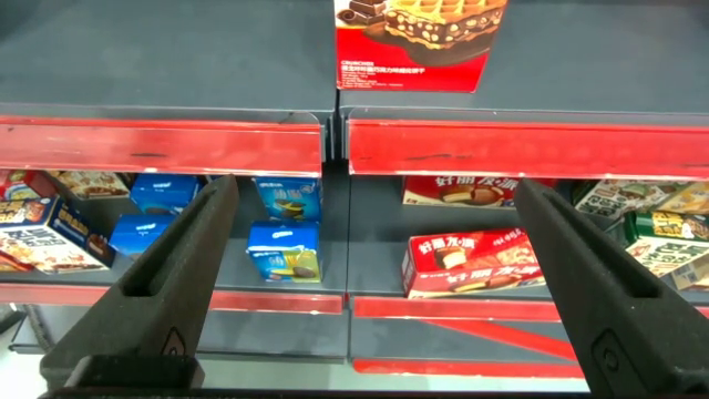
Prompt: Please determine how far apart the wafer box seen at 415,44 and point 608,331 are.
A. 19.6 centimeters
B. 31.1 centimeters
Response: A.

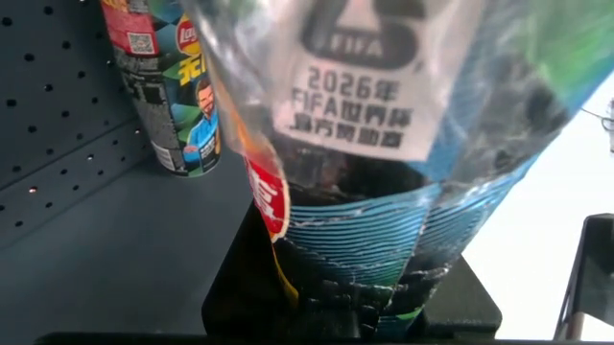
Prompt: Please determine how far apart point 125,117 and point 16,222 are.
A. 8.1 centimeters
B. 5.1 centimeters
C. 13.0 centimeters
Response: C.

